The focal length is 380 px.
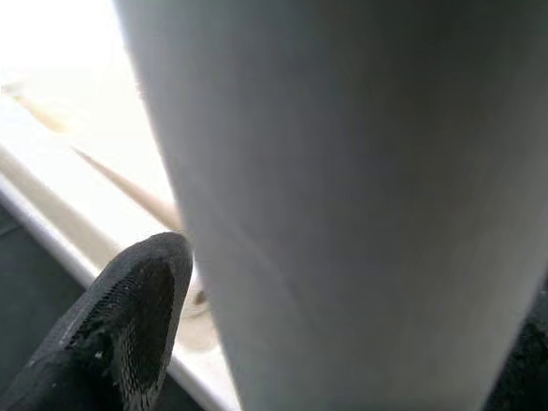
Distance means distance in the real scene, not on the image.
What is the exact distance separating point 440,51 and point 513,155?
2.2 centimetres

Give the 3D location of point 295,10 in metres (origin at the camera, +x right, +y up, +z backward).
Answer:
(0.004, 0.035, -0.066)

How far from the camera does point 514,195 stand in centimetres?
7.1

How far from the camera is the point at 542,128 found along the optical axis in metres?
0.064

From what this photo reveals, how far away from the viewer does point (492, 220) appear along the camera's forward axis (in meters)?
0.073

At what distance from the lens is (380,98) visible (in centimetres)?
6.7

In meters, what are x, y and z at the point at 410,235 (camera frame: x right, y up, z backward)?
(0.027, -0.006, -0.076)

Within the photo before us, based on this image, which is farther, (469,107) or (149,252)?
(149,252)

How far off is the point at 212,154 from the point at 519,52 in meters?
0.062

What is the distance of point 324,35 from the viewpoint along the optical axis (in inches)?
2.60

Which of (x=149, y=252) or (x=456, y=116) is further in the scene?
(x=149, y=252)

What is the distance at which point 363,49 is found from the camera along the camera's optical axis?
0.065 meters

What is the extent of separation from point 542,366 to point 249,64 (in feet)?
0.258

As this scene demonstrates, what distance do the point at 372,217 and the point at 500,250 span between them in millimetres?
26

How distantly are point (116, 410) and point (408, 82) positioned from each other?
75 mm

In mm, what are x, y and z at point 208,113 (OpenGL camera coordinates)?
(-15, 21, -84)

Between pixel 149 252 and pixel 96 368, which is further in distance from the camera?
pixel 149 252

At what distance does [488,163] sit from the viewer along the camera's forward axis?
0.067 metres

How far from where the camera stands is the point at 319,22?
6.6 cm

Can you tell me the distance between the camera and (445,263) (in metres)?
0.077

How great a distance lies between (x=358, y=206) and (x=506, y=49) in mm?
36
